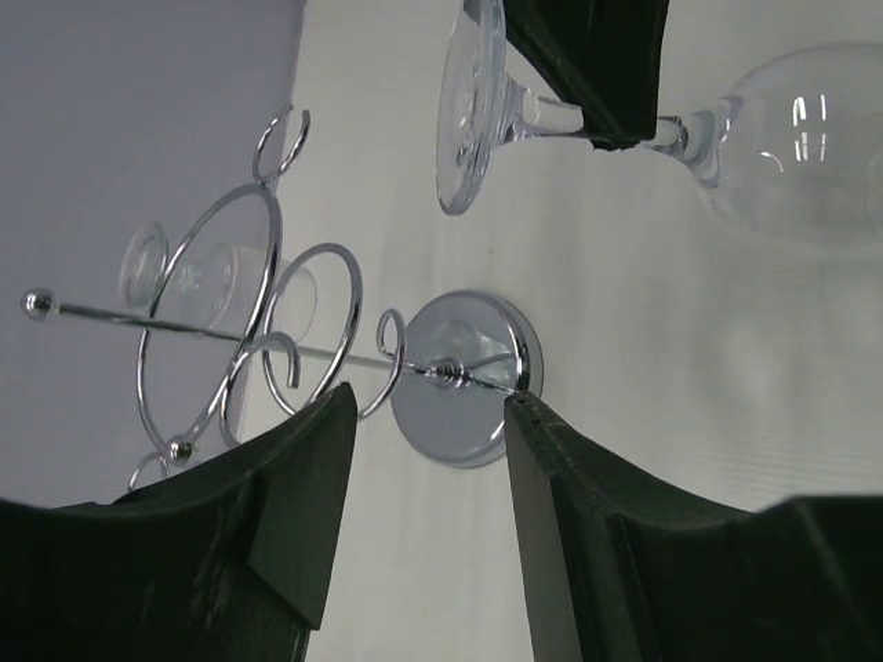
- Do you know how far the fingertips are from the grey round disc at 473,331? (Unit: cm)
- approximately 29.0 centimetres
